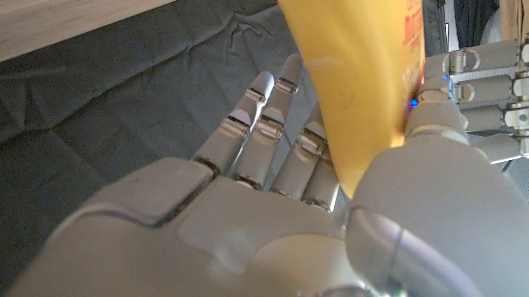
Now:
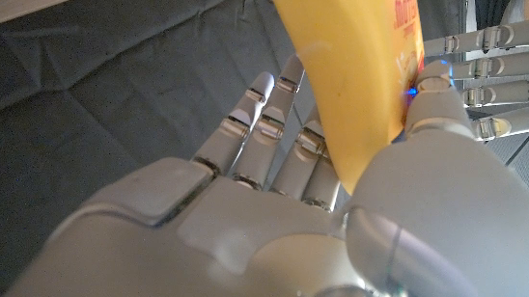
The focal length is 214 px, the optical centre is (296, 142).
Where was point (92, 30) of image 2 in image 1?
[79, 69]
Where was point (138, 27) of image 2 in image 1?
[126, 64]
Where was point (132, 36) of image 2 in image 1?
[120, 73]
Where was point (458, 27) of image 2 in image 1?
[440, 50]
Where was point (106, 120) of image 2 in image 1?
[92, 156]
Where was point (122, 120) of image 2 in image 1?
[108, 155]
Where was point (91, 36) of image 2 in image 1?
[78, 75]
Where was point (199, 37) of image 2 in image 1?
[188, 70]
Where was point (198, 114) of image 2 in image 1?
[187, 145]
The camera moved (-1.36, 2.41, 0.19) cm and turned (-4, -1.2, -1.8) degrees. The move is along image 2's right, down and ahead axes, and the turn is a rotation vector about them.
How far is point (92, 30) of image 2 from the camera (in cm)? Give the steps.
Same point in image 1: (79, 69)
Lens distortion: small, but non-square pixels can throw off triangulation
Estimated depth ≈ 37.4 cm
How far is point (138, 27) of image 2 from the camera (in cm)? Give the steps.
Same point in image 1: (126, 64)
Lens distortion: small, but non-square pixels can throw off triangulation
Estimated depth ≈ 40.1 cm
